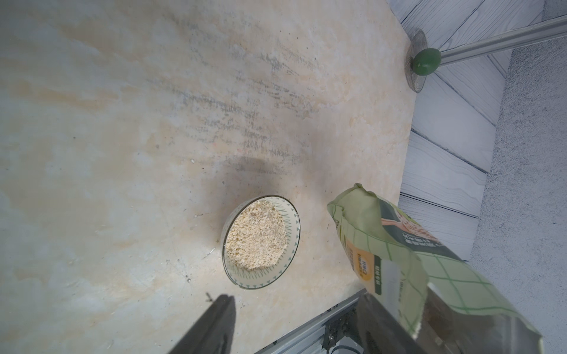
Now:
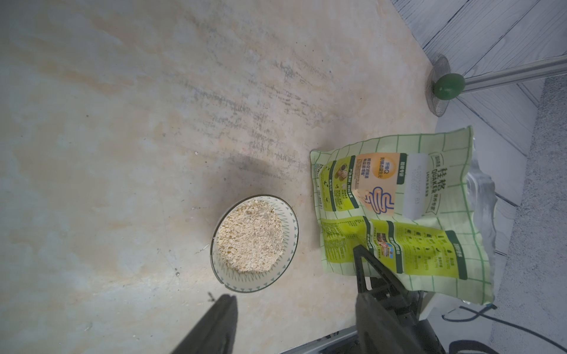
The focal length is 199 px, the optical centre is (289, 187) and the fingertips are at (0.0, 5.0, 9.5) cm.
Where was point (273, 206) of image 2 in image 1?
[274, 203]
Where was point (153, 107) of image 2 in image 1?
[142, 118]
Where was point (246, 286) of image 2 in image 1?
[257, 282]
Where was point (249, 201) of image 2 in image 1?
[252, 203]
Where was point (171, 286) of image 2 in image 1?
[184, 292]
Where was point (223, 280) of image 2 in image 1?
[236, 280]
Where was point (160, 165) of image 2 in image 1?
[158, 178]
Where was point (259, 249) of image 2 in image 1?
[266, 247]
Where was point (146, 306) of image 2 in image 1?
[162, 315]
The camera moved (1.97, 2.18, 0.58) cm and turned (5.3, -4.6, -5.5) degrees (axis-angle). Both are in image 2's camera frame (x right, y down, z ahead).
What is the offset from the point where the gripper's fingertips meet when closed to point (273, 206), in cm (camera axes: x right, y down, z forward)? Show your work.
Same point in image 1: (274, 203)
Lens distortion: small
Without the rotation = (274, 203) rotated by (-5.3, 4.6, 5.5) degrees = (288, 221)
Parallax in x = 288 - 273 = 15 px
Pixels from centre = 288 - 289 = -1 px
Depth = (focal length * move right - pixels from centre * move ahead) / parallax = (199 * 1.97 - (-1) * 0.58) / 15 = (392.03 - (-0.58)) / 15 = 392.61 / 15 = 26.2 cm
Right of the camera = (x - centre x) * depth / focal length = (273 - 289) * 26.2 / 199 = -2.1 cm
Down from the camera = (y - centre y) * depth / focal length = (206 - 187) * 26.2 / 199 = 2.5 cm
From the fingertips = (right, down, depth) - fingertips = (-2.1, 2.5, 26.2) - (0.0, 5.0, 9.5) = (-2.1, -2.5, 16.7) cm
Between the fingers? no
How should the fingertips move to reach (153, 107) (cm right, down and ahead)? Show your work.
Same point in image 1: (142, 118)
Lens distortion: small
Without the rotation = (142, 118) rotated by (-5.3, 4.6, 5.5) degrees = (175, 129)
Parallax in x = 175 - 153 = 22 px
Pixels from centre = 175 - 289 = -114 px
Depth = (focal length * move right - pixels from centre * move ahead) / parallax = (199 * 1.97 - (-114) * 0.58) / 22 = (392.03 - (-66.12)) / 22 = 458.15 / 22 = 20.8 cm
Right of the camera ≈ -14.3 cm
Down from the camera ≈ -7.9 cm
From the fingertips = (right, down, depth) - fingertips = (-14.3, -7.9, 20.8) - (0.0, 5.0, 9.5) = (-14.3, -12.9, 11.3) cm
Between the fingers? no
